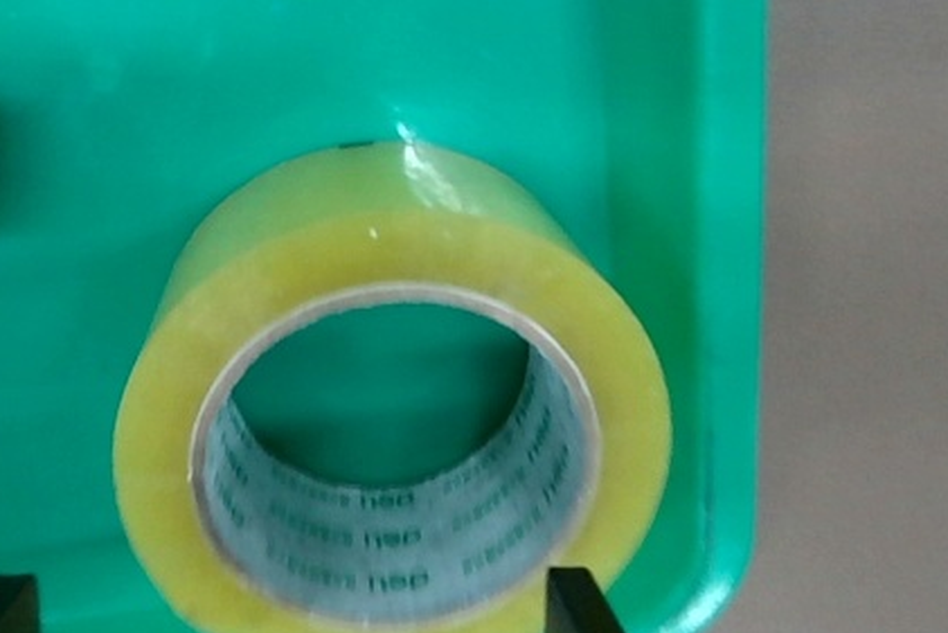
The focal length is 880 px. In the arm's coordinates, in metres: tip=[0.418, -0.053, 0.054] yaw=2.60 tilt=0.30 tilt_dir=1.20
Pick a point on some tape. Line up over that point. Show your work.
Tape: pixel (323, 577)
Going straight down, the gripper lands at: (296, 411)
Gap right in the picture: about 0.005 m
Gap up in the picture: about -0.024 m
Picture right, in the arm's axes = (cos(yaw), sin(yaw)) = (cos(2.60), sin(2.60)) = (-0.857, 0.516)
Picture up, in the arm's axes = (-sin(yaw), cos(yaw)) = (-0.516, -0.857)
Move = gap right * picture right + gap up * picture up = 0.005 * (-0.857, 0.516) + (-0.024) * (-0.516, -0.857) = (0.008, 0.023) m
Goal = tip + move = (0.418, -0.053) + (0.008, 0.023) = (0.426, -0.030) m
Length of the move = sqrt(0.008^2 + 0.023^2) = 0.024 m
Already lined up (within 0.02 m)? 0.024 >= 0.02, so no
